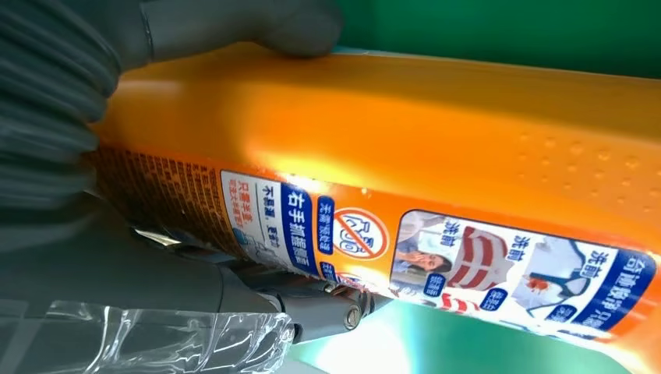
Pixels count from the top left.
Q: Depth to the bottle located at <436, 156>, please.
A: 0.079 metres.
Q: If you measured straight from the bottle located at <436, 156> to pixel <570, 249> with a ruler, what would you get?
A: 0.037 metres.
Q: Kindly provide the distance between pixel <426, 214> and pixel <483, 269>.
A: 0.021 metres.
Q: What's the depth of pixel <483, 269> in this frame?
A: 0.086 metres.
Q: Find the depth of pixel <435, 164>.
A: 0.080 metres.
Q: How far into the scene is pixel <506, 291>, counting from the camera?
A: 0.086 metres.
